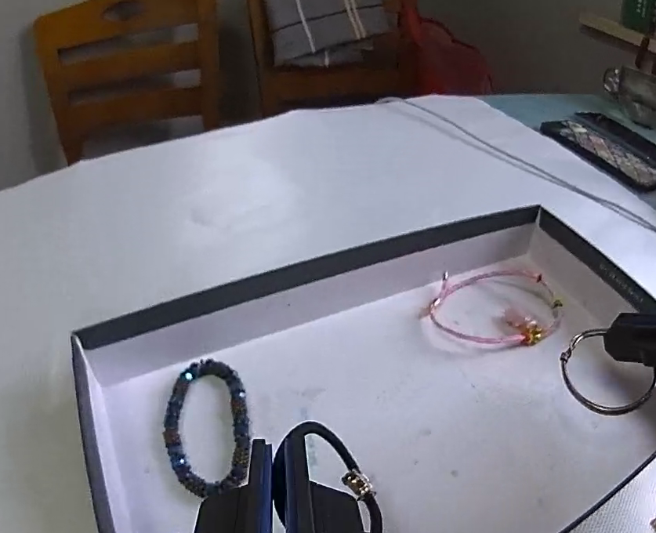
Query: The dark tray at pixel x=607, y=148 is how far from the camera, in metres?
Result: approximately 0.503 m
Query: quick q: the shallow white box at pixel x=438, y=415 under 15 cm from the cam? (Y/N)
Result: N
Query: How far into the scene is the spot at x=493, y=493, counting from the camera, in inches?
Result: approximately 7.2 in
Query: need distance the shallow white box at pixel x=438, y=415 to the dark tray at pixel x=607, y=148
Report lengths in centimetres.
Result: approximately 46.0 cm
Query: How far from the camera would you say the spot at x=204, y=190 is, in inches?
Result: approximately 15.2 in
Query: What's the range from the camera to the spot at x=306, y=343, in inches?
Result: approximately 9.8 in
